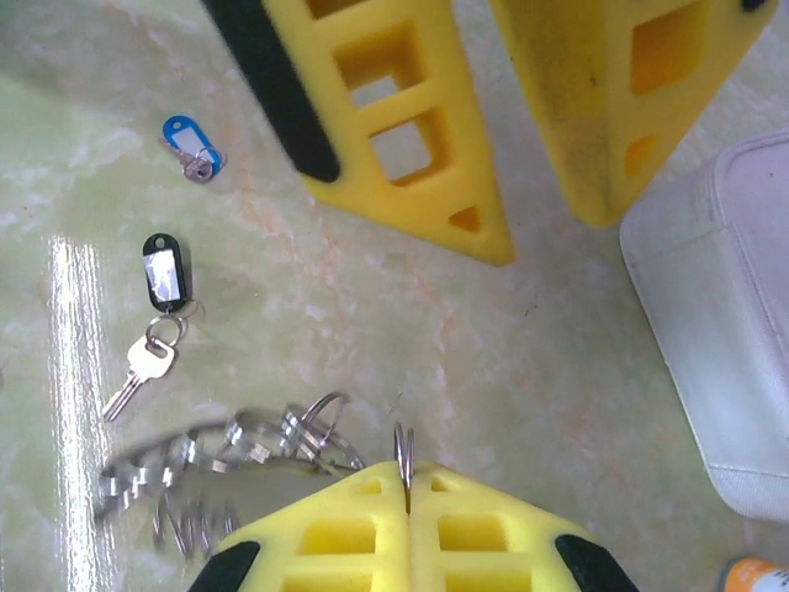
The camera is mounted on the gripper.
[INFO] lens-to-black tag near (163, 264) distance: 29.0 cm
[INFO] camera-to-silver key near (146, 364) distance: 28.3 cm
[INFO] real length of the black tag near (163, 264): 4.9 cm
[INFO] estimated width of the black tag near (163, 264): 2.2 cm
